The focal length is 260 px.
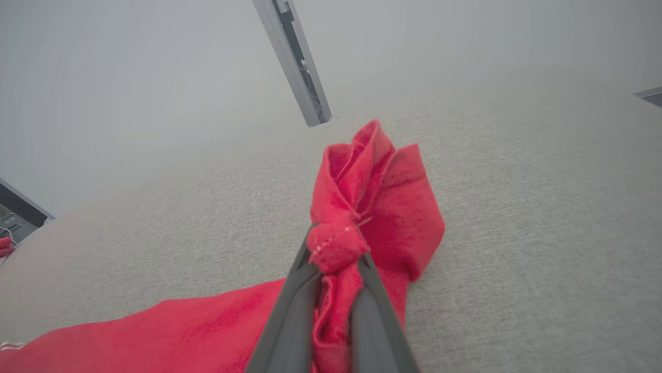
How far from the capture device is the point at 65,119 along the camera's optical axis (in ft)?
2.120

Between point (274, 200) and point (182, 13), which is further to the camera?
point (182, 13)

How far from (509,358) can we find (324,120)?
2.038ft

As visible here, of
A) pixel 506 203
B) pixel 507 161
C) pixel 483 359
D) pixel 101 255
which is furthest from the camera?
pixel 101 255

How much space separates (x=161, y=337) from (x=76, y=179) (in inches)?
35.48

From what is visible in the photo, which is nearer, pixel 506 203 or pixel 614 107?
pixel 506 203

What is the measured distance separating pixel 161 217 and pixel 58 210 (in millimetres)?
881

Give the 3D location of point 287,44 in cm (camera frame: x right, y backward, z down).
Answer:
(-9.3, -57.6, -30.4)

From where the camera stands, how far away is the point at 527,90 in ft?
0.926

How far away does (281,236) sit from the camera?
217mm

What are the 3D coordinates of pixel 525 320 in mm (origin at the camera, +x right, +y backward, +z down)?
(102, -127, 70)

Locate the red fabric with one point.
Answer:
(361, 207)

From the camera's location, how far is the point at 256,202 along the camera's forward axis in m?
0.267

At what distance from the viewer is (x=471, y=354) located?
12.2cm

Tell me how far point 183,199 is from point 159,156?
49.6 centimetres

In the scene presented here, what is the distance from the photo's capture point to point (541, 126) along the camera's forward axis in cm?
23.2

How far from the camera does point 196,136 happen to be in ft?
2.251

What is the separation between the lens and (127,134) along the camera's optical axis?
677mm
